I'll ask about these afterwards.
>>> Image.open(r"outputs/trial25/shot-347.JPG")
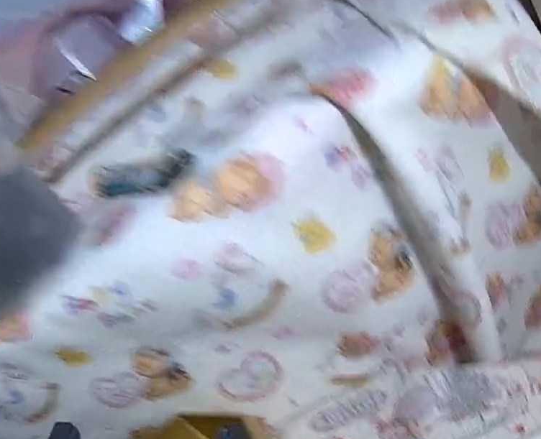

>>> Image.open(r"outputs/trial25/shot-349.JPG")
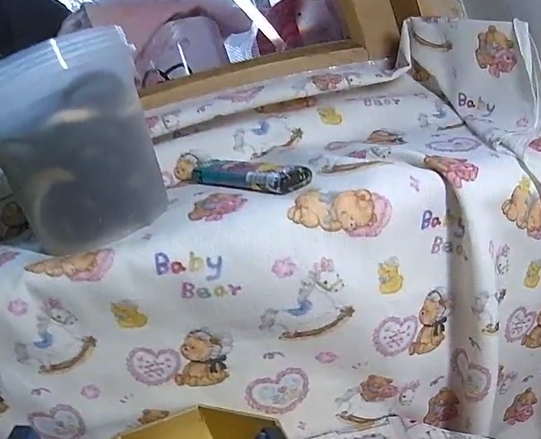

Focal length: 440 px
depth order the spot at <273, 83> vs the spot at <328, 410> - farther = the spot at <273, 83>
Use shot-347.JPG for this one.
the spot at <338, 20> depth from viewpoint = 0.256m
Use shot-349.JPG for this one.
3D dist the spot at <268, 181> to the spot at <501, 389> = 0.216m
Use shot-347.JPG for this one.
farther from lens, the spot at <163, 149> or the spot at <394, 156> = the spot at <163, 149>
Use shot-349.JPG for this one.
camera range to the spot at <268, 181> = 0.217m
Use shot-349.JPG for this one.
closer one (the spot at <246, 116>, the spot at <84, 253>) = the spot at <84, 253>
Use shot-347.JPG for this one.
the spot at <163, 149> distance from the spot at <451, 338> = 0.199m
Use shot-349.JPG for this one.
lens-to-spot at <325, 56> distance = 0.340m
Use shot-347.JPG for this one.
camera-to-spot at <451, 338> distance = 0.241m
